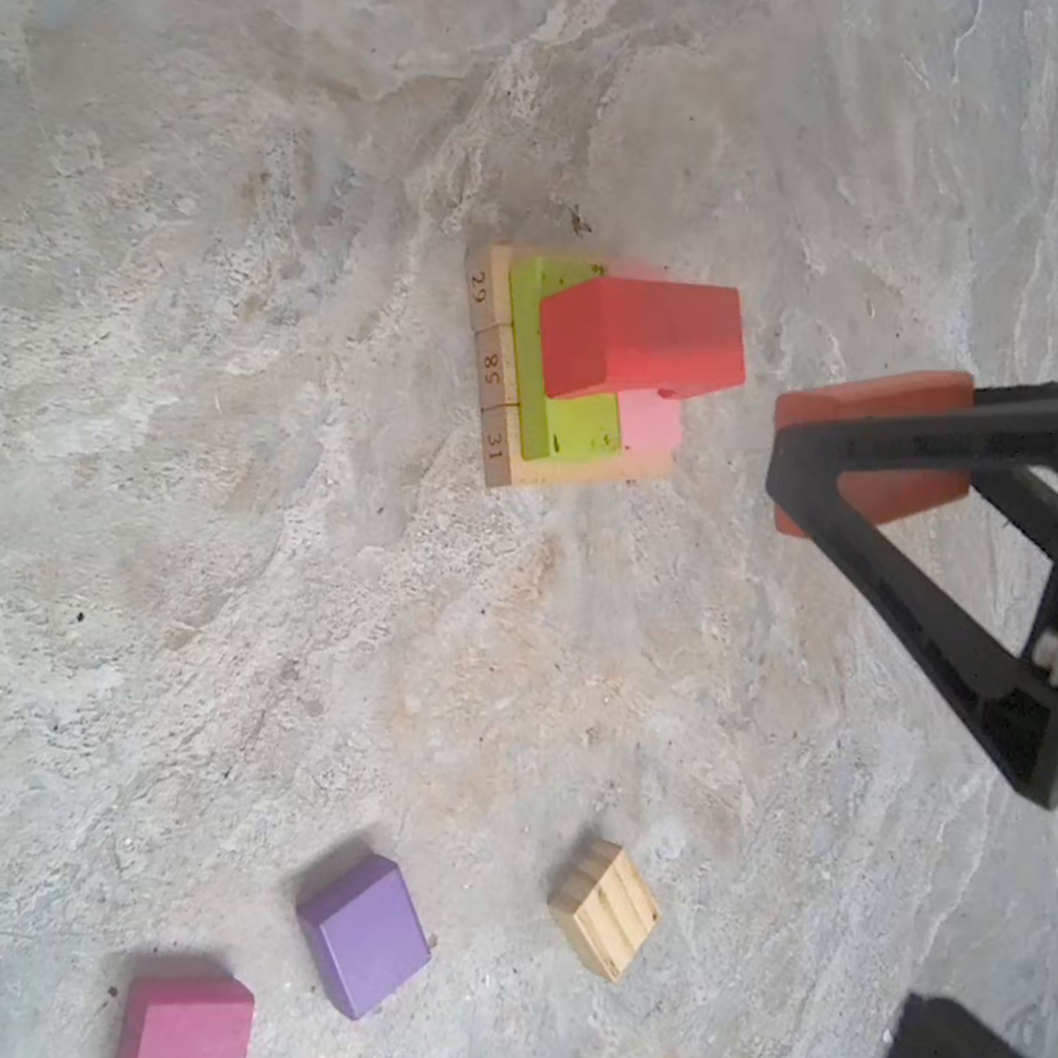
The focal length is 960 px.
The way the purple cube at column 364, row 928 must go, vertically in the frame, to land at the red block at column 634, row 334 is up.
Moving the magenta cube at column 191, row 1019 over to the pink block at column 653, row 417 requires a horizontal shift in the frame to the right.
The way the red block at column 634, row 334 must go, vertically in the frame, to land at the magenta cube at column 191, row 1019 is down.
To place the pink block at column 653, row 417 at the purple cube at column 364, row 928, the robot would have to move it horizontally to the left in the image.
